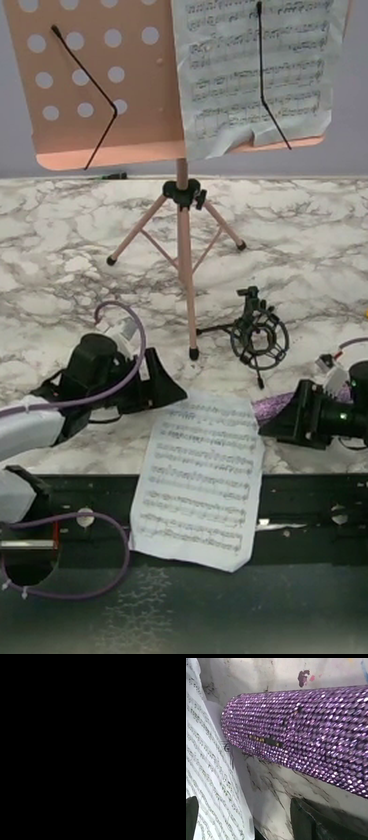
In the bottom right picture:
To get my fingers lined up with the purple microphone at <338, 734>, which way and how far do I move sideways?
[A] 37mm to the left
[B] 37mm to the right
B
